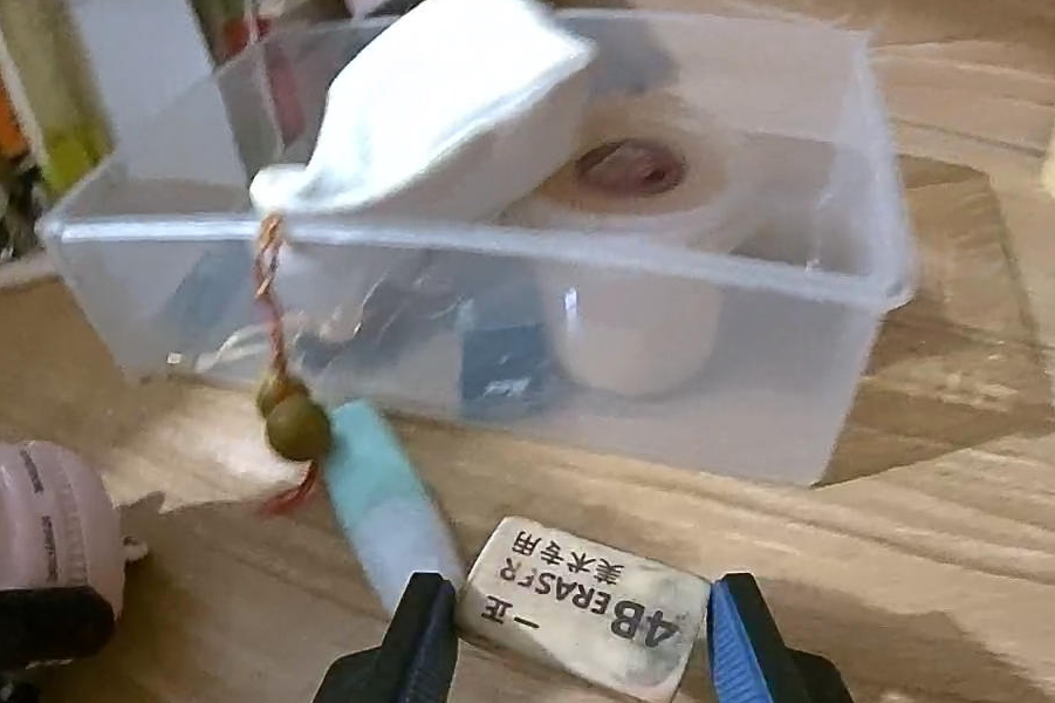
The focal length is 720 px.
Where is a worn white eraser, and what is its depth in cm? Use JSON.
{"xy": [590, 608], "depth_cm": 11.4}
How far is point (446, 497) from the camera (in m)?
0.197
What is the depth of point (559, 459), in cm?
20.2
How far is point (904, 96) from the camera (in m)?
0.311
